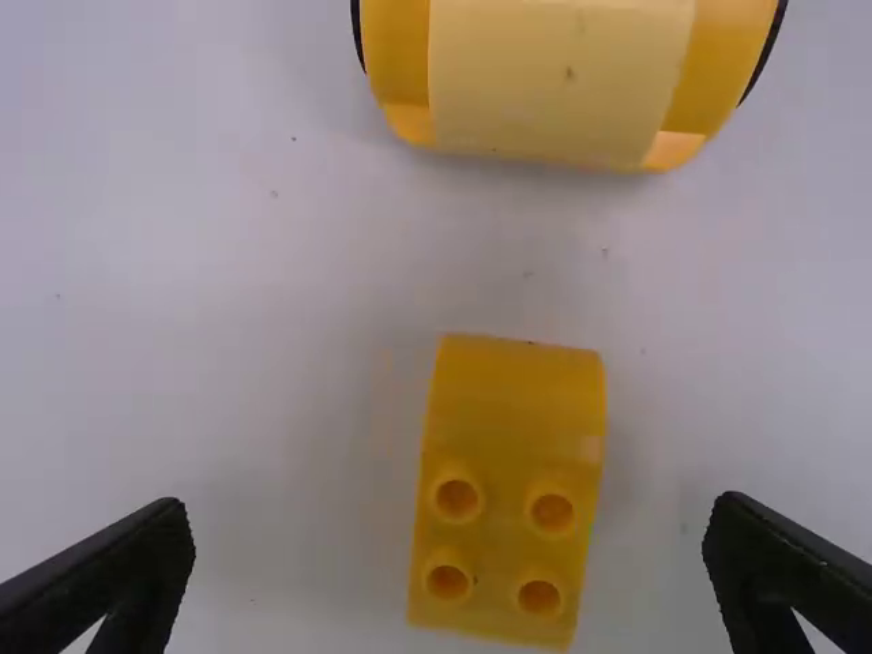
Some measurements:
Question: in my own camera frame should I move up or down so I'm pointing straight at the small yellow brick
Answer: up

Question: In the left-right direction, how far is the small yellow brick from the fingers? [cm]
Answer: right by 1.0 cm

